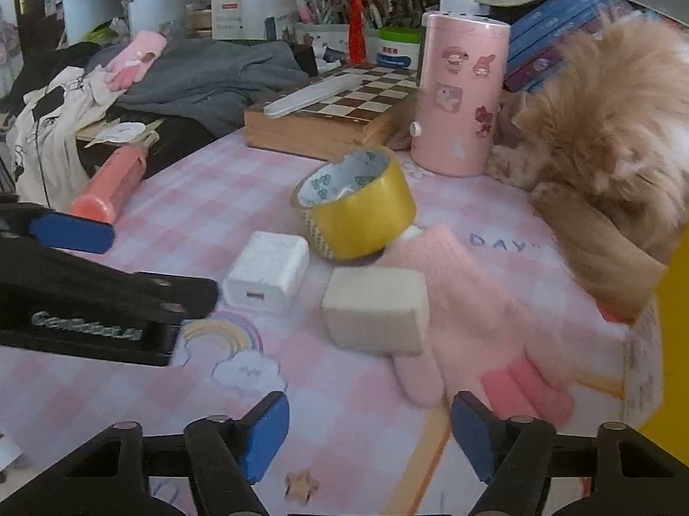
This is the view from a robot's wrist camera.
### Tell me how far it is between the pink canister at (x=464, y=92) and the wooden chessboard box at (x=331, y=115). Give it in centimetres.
13.4

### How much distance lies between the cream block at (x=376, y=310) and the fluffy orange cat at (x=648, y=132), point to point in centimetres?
24.2

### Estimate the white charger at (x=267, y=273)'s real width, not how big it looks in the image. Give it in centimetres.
4.5

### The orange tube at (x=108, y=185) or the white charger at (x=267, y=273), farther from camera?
orange tube

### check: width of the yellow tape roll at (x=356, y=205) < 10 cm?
yes

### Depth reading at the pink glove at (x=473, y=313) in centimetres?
23.7

